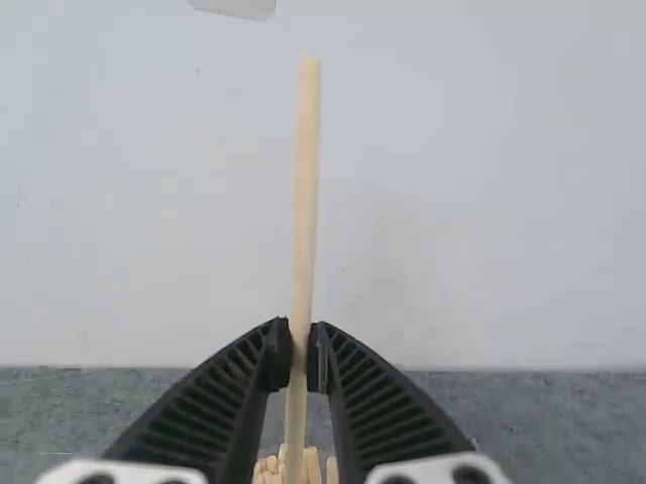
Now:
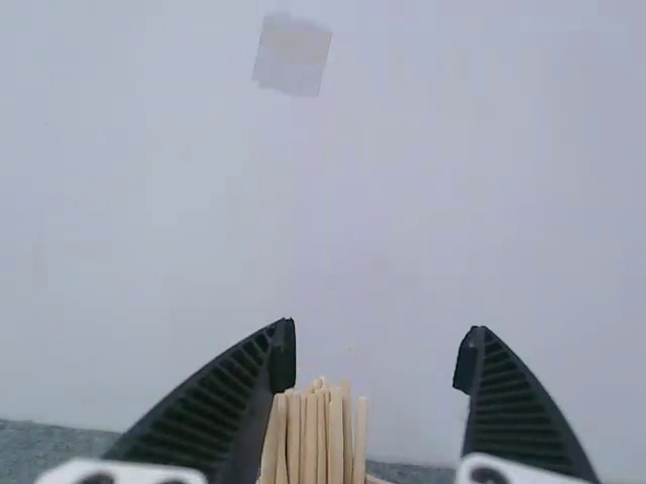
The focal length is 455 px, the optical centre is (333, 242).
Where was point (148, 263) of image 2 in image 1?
[115, 226]
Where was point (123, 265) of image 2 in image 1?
[89, 230]
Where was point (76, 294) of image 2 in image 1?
[50, 260]
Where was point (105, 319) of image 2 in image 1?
[86, 278]
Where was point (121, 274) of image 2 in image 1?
[90, 238]
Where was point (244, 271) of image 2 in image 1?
[218, 227]
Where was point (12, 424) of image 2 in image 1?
[25, 371]
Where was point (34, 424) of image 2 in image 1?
[46, 368]
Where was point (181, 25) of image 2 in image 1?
out of view
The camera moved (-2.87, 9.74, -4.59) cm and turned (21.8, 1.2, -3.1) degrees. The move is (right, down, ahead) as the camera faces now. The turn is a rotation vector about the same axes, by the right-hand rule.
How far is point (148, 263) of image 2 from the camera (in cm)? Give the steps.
Same point in image 1: (115, 226)
Lens distortion: small
Without the rotation = (115, 226) rotated by (-21.8, -1.2, 3.1) degrees = (87, 393)
Shift in y = 393 - 263 = 130 px
Pixels from centre = 393 - 242 = 151 px
Depth = (focal length * move down - pixels from centre * move ahead) / shift = (455 * 9.74 - 151 * (-4.59)) / 130 = (4431.7 - (-693.09)) / 130 = 5124.79 / 130 = 39.4 cm
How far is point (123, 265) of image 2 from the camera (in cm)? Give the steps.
Same point in image 1: (89, 230)
Lens distortion: small
Without the rotation = (89, 230) rotated by (-21.8, -1.2, 3.1) degrees = (57, 396)
Shift in y = 396 - 265 = 131 px
Pixels from centre = 396 - 242 = 154 px
Depth = (focal length * move down - pixels from centre * move ahead) / shift = (455 * 9.74 - 154 * (-4.59)) / 131 = (4431.7 - (-706.86)) / 131 = 5138.56 / 131 = 39.2 cm
